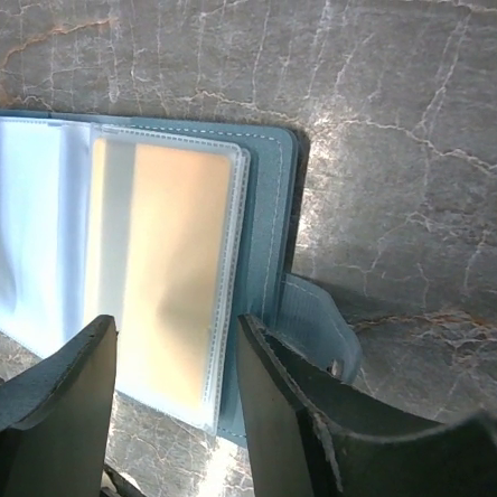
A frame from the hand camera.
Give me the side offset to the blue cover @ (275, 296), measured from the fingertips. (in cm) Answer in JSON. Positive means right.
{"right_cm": 3.0}
